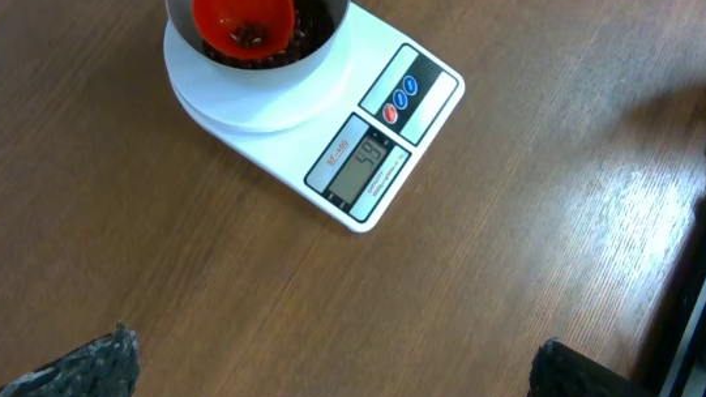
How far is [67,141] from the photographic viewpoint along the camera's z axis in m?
0.34

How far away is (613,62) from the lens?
0.37 m

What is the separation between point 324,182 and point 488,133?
144 millimetres

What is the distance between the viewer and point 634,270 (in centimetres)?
33.0

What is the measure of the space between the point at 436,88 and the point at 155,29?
0.802 ft

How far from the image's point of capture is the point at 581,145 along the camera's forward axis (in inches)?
13.90

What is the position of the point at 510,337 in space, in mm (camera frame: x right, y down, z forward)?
(117, 103, 313)

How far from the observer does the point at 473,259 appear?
32.6 centimetres

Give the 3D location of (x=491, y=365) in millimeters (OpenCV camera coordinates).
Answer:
(101, 122, 307)

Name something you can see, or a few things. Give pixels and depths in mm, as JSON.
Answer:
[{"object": "grey display", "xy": [360, 165], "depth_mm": 321}]

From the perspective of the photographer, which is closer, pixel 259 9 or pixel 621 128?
pixel 259 9

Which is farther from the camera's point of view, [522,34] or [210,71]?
[522,34]

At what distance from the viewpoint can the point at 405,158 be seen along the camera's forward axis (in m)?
0.33

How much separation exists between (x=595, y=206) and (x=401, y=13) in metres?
0.23

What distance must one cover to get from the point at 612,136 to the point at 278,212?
28.1 cm

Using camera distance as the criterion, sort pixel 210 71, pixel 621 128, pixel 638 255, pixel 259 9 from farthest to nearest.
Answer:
pixel 621 128, pixel 638 255, pixel 210 71, pixel 259 9

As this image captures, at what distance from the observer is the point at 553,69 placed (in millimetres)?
369

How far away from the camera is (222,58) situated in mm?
297
